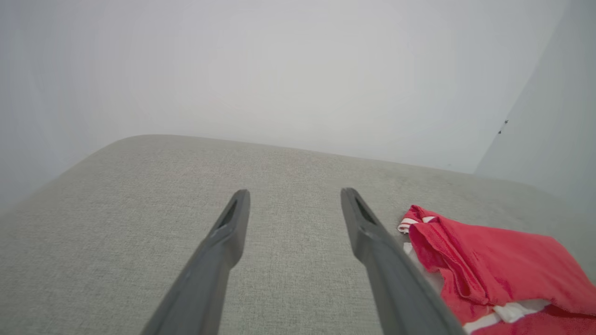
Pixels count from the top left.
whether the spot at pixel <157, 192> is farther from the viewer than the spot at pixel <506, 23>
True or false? false
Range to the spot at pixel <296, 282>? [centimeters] Around 21.8 centimeters.
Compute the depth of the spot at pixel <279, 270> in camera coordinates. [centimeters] That's 22.7 centimeters.
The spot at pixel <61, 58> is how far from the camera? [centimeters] I'd say 53.4 centimeters.
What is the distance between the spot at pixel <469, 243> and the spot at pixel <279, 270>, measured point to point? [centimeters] roughly 19.3 centimeters
